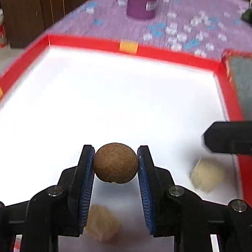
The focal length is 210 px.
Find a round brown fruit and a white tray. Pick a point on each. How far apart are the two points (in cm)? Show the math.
Round brown fruit: pixel (115, 163), depth: about 10.9 cm
White tray: pixel (135, 91), depth: about 24.2 cm
Difference in the image plane: about 4.8 cm
Depth difference = 24.2 - 10.9 = 13.3 cm
Total distance = sqrt(difference in the image plane^2 + depth difference^2) = sqrt(4.8^2 + 13.3^2) = 14.1 cm
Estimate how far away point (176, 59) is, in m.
0.277
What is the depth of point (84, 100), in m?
0.227
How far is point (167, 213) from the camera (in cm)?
7.0
